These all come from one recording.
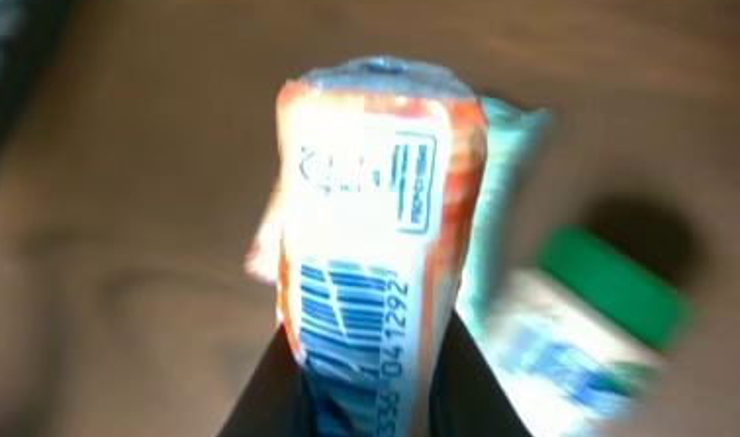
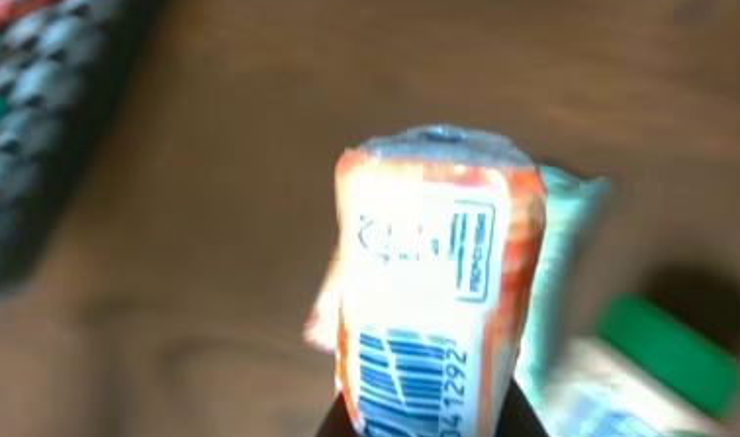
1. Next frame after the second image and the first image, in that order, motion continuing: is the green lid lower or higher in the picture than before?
Higher.
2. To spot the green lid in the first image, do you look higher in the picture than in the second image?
Yes.
